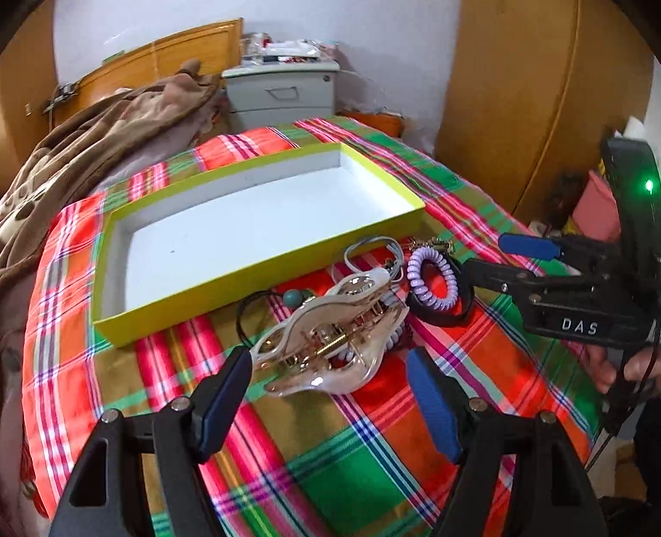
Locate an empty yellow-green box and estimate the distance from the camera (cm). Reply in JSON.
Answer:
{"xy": [262, 265], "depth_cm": 16.9}

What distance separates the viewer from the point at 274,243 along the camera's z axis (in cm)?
22.1

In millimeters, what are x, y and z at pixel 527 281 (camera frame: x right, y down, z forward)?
(112, 6, 121)

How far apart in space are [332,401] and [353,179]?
0.790 ft

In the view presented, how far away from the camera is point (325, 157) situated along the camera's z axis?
30.4cm

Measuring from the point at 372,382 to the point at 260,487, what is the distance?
9.2 cm

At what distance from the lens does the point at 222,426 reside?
2.87 inches

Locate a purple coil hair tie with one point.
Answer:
(430, 281)

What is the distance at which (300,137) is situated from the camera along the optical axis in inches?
14.93

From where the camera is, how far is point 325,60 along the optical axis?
2.646 ft

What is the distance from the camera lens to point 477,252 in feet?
0.771

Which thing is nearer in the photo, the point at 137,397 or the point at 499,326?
the point at 137,397

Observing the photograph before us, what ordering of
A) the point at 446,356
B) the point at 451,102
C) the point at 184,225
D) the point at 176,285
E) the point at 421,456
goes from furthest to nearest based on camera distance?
1. the point at 451,102
2. the point at 184,225
3. the point at 176,285
4. the point at 446,356
5. the point at 421,456

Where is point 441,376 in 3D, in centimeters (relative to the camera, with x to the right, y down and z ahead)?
(4.2, 4.0, 8.8)

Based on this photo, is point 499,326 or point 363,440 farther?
point 499,326

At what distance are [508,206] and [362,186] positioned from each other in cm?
78.3

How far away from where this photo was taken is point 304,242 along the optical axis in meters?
0.224

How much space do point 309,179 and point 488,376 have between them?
10.42 inches

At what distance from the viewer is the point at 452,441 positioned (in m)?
0.060
